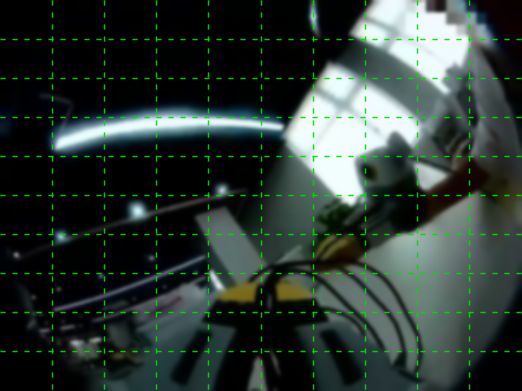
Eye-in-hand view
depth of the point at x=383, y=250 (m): 0.50
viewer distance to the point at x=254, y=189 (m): 4.01
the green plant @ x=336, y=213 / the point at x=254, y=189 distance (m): 3.09
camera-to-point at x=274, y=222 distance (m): 3.75
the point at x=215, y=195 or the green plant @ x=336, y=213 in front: green plant @ x=336, y=213
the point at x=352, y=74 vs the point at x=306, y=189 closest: point at x=352, y=74
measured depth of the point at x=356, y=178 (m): 2.30
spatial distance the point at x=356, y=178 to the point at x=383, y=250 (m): 2.08
